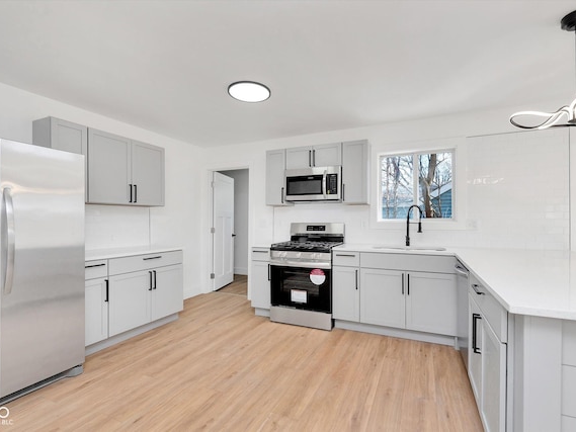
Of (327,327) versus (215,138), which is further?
(215,138)

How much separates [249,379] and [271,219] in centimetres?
231

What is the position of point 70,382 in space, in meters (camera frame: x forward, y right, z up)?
(2.19, -1.62, -1.25)

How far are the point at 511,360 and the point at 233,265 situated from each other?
511cm

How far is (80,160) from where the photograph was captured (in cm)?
232

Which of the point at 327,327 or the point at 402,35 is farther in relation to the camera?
the point at 327,327

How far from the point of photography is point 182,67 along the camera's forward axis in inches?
87.2

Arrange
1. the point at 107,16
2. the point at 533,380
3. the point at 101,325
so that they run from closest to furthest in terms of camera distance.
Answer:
the point at 533,380 → the point at 107,16 → the point at 101,325

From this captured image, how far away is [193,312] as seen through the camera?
3769mm

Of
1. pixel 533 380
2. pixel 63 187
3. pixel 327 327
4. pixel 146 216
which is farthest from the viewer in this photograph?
pixel 146 216

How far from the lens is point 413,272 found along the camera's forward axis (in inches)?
110

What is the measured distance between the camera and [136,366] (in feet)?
7.91

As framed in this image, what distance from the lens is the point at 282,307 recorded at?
338 cm

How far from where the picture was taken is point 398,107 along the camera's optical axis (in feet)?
9.73

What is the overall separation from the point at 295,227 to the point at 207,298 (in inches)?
69.7

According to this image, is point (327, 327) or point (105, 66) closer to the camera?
point (105, 66)

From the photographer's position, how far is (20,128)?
104 inches

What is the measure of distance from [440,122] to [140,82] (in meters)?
3.09

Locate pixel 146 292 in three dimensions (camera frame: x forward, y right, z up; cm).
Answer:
(307, -150, -82)

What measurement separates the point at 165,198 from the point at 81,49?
2.27 m

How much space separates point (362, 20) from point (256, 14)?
24.5 inches

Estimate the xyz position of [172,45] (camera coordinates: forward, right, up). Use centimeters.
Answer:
(194, -77, 114)

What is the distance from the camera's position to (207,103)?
9.54 feet
